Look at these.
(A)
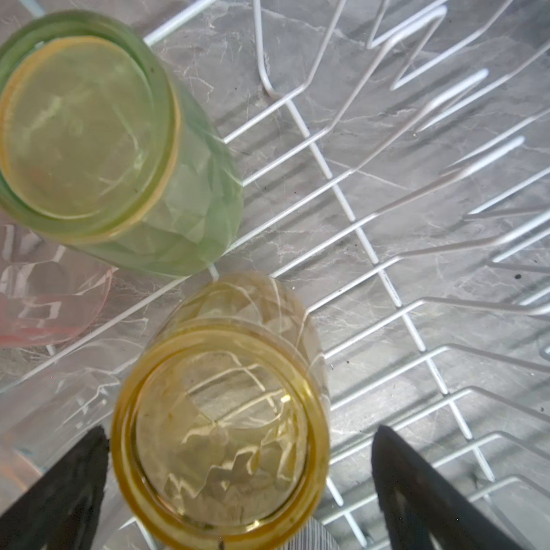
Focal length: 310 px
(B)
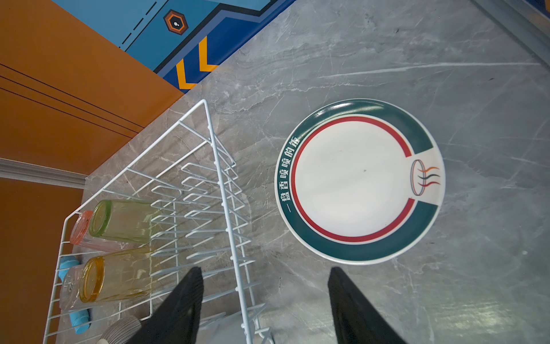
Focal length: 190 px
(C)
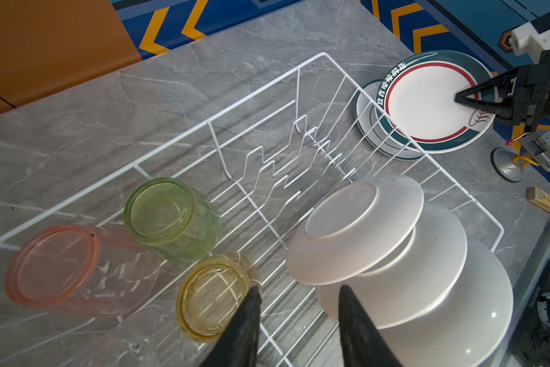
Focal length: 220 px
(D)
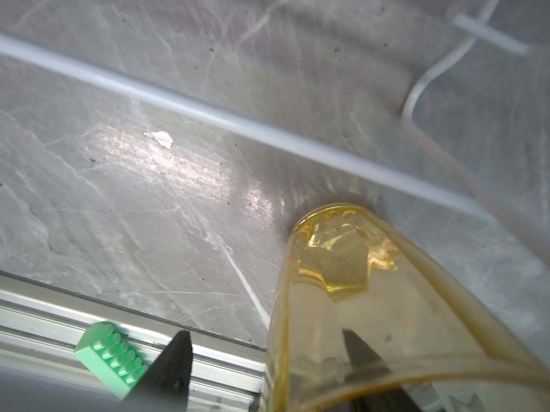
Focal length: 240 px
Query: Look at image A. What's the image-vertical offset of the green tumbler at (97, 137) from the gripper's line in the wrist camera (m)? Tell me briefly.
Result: 0.080 m up.
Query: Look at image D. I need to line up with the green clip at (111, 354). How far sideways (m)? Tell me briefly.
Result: 0.113 m left, approximately.
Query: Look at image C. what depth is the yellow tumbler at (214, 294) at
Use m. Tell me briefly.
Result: 0.193 m.
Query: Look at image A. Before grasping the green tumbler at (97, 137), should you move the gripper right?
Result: no
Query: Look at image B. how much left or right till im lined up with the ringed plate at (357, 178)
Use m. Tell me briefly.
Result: About 0.110 m right, I think.
